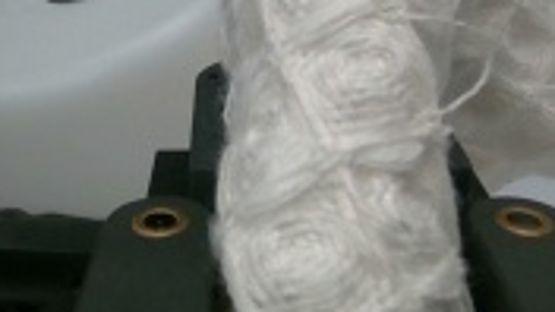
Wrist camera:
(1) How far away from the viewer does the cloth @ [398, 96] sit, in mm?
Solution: around 66 millimetres
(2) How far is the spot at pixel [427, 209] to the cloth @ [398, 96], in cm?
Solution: around 1.1 centimetres
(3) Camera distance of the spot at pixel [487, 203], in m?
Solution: around 0.083 metres
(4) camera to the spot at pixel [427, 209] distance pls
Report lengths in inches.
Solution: around 2.6 inches
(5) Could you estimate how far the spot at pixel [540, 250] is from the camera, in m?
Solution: around 0.073 metres
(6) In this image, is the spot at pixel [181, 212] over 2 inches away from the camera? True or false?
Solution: true
